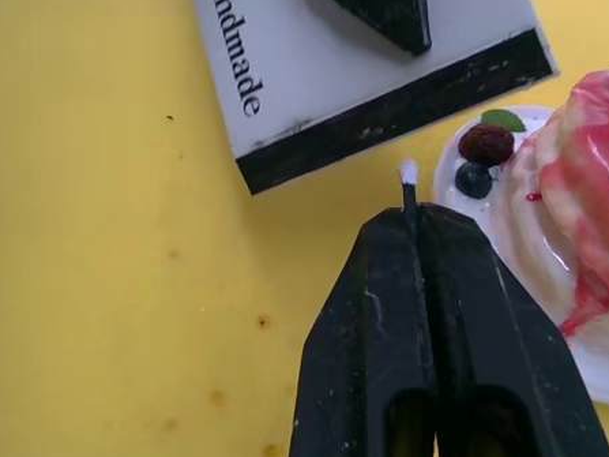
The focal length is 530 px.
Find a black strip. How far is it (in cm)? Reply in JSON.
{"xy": [514, 63], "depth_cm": 11.9}
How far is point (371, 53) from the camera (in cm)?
13.1
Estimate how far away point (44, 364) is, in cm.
13.6
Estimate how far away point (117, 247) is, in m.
0.158
